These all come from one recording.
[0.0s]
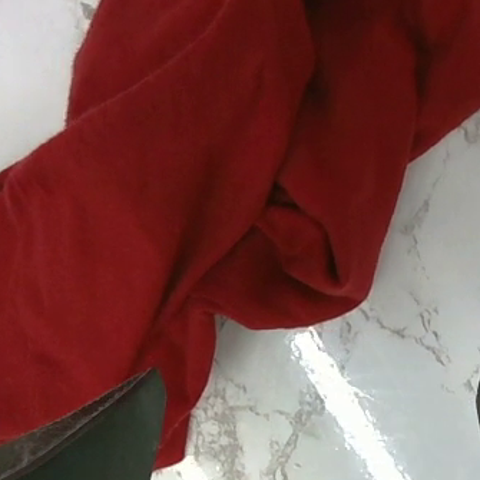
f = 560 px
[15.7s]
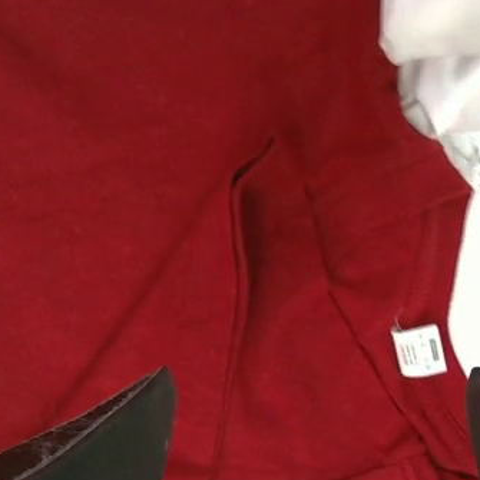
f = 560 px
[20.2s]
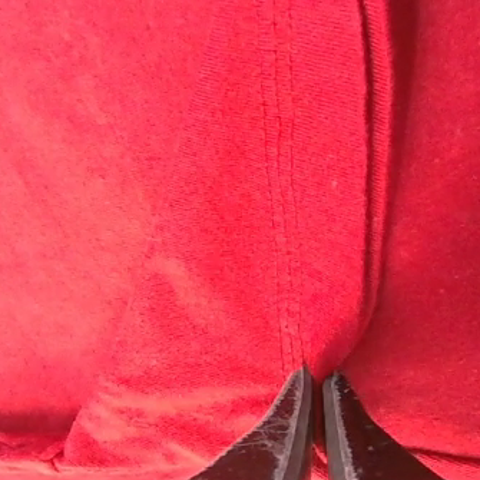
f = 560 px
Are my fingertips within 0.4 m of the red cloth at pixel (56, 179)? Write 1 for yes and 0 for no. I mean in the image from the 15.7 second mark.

1

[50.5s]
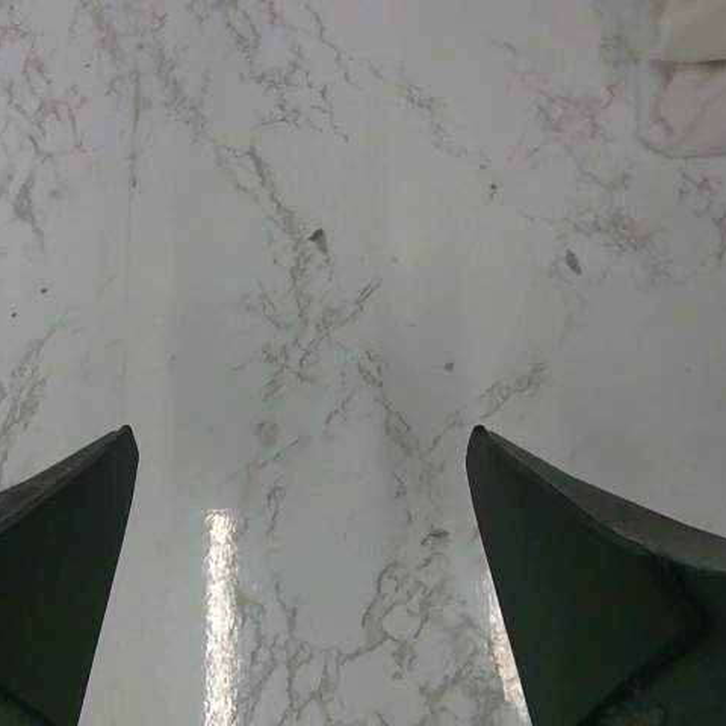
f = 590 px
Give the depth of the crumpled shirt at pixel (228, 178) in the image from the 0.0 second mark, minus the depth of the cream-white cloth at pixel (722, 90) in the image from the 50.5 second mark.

-0.08 m

